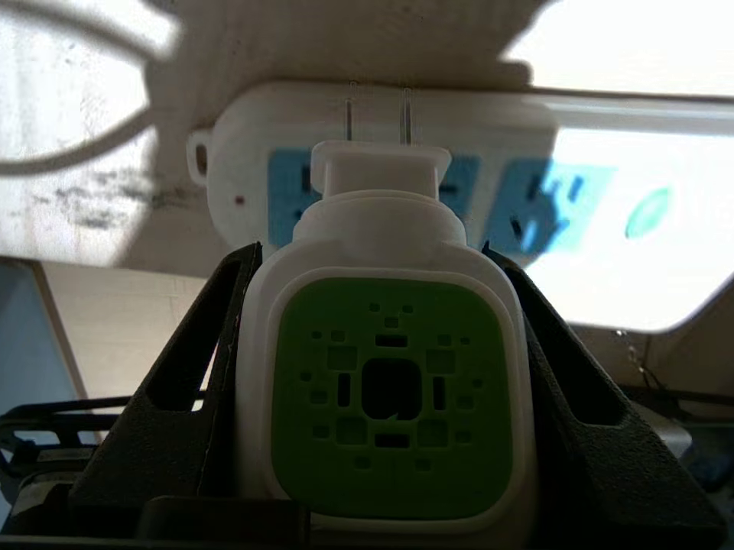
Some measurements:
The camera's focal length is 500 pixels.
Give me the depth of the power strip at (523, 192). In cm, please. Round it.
16

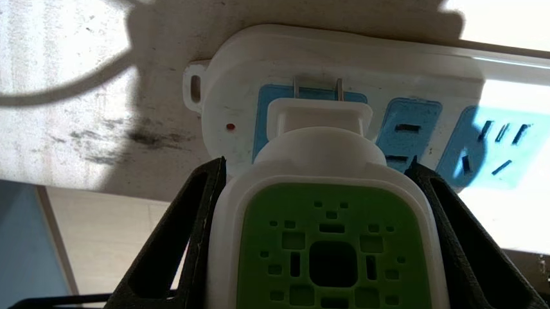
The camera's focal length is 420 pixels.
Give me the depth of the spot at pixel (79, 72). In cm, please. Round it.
17

